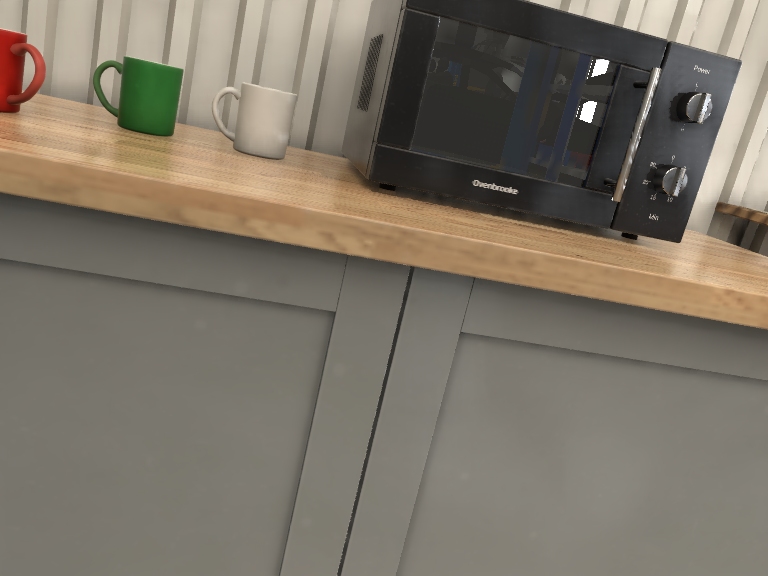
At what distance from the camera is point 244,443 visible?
2.532ft

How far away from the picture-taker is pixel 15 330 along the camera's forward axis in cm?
69.3

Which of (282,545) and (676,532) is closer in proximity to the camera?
(282,545)

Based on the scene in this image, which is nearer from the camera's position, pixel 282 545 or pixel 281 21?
pixel 282 545

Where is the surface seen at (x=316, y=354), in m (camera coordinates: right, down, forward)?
(-0.075, 0.074, 0.754)

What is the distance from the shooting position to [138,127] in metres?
0.922

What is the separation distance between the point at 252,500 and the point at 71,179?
16.26 inches

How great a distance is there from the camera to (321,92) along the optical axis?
124.6 centimetres

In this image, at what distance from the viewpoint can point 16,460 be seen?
2.409ft

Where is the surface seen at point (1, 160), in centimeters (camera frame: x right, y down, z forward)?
(-33.9, -11.3, 60.0)

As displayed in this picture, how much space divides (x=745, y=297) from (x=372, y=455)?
0.462m

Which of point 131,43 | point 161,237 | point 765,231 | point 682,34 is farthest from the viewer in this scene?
point 765,231

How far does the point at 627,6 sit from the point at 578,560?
99.2 cm

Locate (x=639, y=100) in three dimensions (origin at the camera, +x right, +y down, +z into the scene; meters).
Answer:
(0.336, -0.246, 0.889)

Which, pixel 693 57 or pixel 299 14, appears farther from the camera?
pixel 299 14

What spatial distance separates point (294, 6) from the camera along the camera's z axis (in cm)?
119.7

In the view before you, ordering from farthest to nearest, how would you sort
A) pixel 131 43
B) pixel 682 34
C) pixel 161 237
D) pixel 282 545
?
pixel 682 34
pixel 131 43
pixel 282 545
pixel 161 237

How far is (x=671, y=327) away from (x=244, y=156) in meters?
0.597

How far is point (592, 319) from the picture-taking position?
0.787m

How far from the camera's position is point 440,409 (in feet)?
2.622

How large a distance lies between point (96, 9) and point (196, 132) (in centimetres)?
28.7

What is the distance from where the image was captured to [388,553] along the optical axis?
0.838 metres

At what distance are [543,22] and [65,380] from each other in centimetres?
69.6
